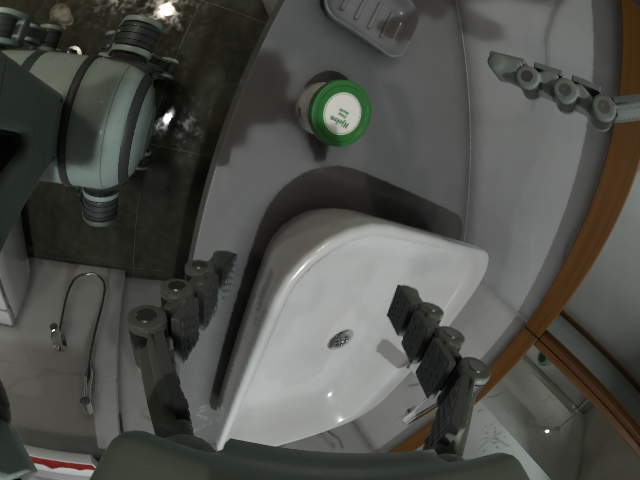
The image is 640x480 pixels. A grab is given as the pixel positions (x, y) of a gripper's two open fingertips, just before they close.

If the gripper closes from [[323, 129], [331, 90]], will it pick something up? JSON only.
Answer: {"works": false, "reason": "too_narrow"}

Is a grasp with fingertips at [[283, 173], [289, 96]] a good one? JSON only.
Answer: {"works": false, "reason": "slips"}

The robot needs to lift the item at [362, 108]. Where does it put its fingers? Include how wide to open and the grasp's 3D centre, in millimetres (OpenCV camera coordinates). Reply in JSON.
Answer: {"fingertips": [[317, 148], [337, 71]], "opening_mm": 90, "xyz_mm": [8, -140, 264]}

